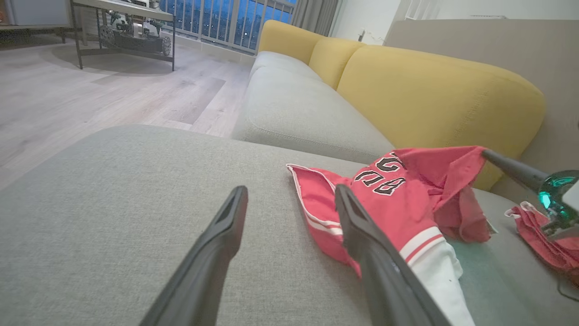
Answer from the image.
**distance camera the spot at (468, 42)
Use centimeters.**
94.1

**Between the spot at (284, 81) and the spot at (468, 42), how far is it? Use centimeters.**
84.0

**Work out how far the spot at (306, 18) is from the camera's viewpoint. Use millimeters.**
2854

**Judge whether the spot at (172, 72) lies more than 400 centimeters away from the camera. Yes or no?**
no

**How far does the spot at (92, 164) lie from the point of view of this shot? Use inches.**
11.2

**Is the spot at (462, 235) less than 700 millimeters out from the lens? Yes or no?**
yes

